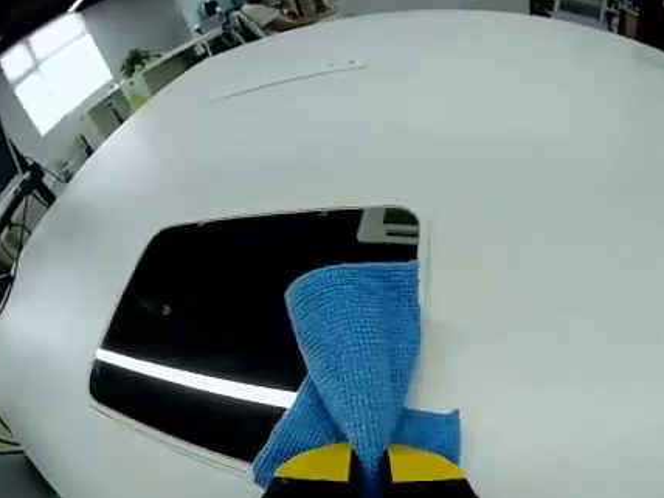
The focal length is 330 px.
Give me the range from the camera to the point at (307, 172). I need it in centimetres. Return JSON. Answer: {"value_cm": 26.0}
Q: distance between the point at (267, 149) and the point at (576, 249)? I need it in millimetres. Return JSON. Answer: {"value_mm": 271}
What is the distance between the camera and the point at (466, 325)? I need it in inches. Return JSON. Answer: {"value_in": 5.8}
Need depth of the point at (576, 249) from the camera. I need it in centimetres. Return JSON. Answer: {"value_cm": 15.7}
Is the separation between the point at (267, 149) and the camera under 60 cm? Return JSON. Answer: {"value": true}
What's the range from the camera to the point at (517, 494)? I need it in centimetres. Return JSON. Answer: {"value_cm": 9.0}
